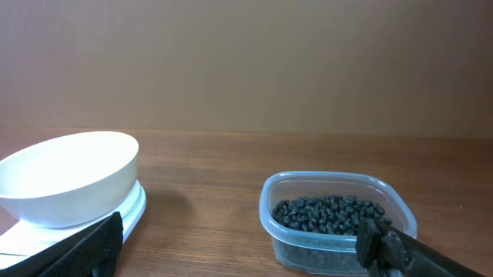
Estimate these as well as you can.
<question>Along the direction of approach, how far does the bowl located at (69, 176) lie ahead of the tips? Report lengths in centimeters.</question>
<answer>Roughly 24.6 centimeters.</answer>
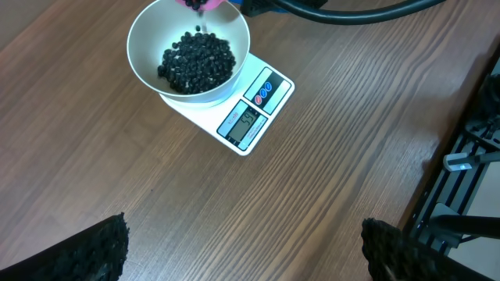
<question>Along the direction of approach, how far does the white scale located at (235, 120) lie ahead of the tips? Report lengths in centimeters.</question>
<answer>Roughly 30.4 centimeters.</answer>
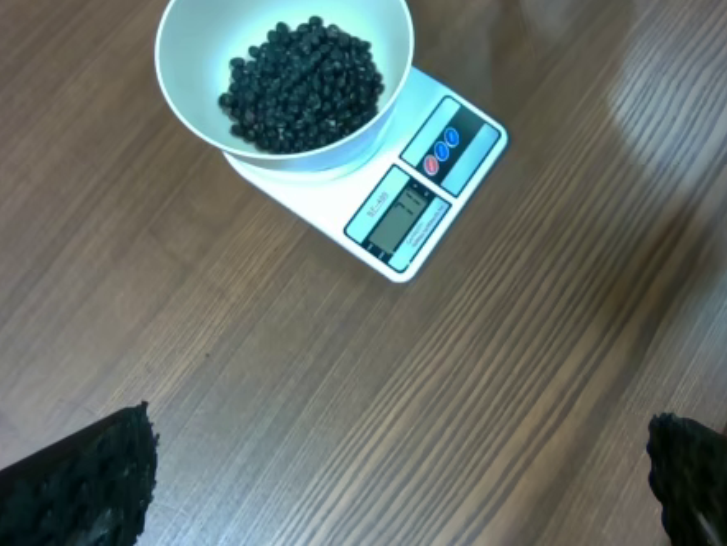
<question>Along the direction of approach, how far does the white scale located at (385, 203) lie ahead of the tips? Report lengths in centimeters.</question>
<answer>Roughly 30.7 centimeters.</answer>
